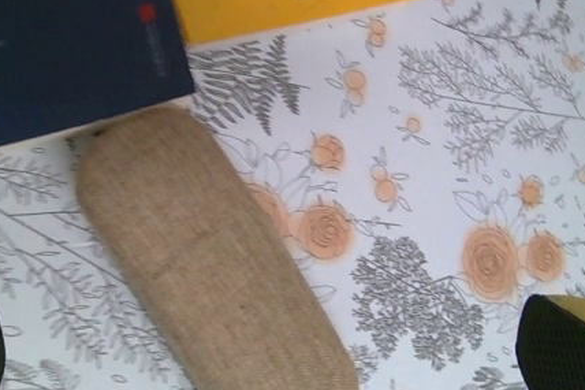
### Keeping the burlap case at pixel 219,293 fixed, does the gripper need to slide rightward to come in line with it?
no

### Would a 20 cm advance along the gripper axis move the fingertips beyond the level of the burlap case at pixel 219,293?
yes

